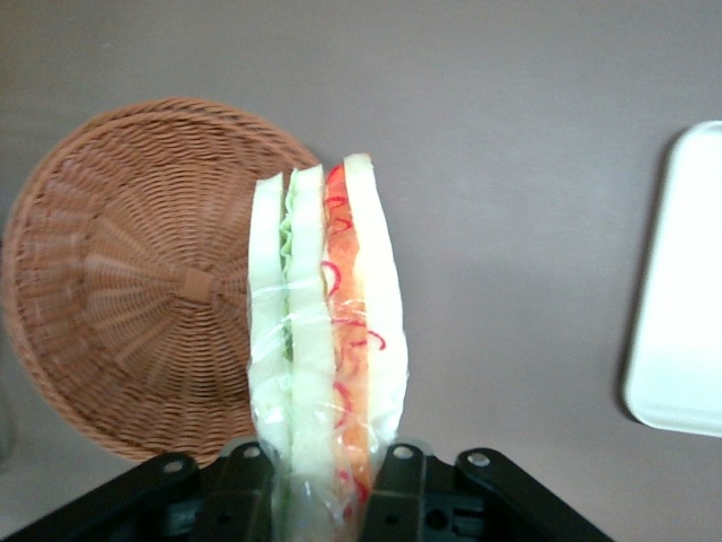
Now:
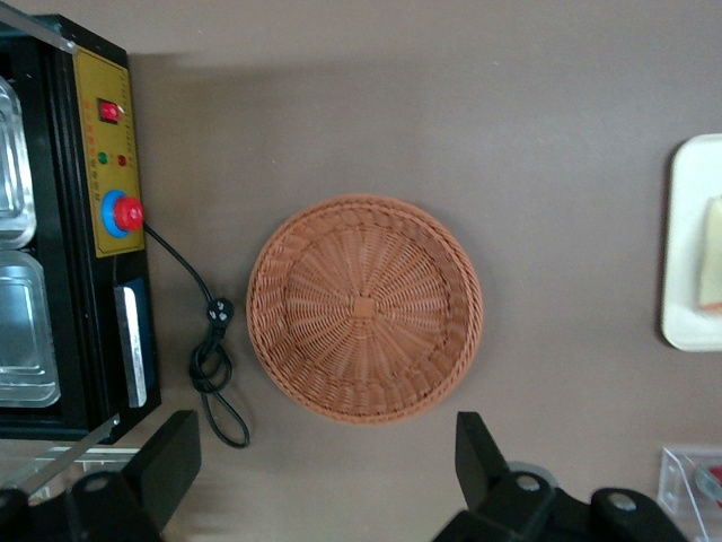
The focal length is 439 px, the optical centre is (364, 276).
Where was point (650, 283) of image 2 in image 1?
[617, 323]
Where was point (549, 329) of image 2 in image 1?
[468, 366]
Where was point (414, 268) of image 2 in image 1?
hidden
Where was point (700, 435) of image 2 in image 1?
out of view
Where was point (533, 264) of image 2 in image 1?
[457, 267]
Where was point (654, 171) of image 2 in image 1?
[645, 161]
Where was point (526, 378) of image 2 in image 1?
[424, 434]
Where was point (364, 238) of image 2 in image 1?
[217, 181]
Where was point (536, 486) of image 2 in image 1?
on the gripper
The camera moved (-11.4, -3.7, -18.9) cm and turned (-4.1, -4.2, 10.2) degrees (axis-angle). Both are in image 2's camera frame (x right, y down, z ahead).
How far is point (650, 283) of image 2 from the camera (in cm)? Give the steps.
In image 1: (617, 323)
Lens distortion: small
With the camera's turn undone = (617, 323) rotated by (4.1, 4.2, -10.2) degrees = (663, 243)
Disparity in y = 243 - 283 = -40 px
Pixels from centre = 243 - 276 = -33 px
Depth = (focal length · move down - pixels from centre · move ahead) / disparity = (439 · (-3.7) - (-33) · (-18.9)) / (-40) = (-1624.3 - 623.7) / (-40) = -2248 / (-40) = 56.2 cm
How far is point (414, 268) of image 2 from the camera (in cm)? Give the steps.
In image 1: hidden, so can't triangulate
Depth by eye ≈ 56.3 cm
